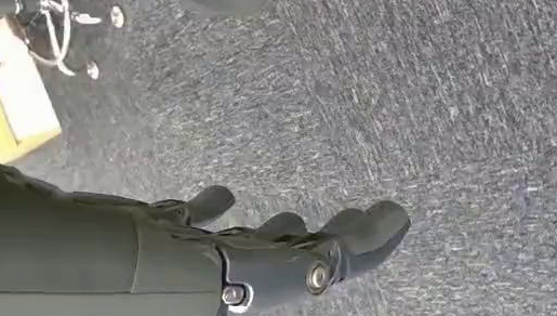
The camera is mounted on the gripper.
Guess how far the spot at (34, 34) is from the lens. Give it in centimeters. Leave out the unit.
120.5

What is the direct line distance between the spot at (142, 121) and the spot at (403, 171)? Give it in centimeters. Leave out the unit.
67.0

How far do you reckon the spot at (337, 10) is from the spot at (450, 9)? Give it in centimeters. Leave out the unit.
17.1

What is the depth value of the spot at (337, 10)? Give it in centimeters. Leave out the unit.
69.9

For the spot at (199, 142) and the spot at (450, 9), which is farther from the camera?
spot at (199, 142)

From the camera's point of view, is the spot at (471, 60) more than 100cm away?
No

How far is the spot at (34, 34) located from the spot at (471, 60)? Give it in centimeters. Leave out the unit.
109.5

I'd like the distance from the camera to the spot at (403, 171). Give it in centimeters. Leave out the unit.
72.6

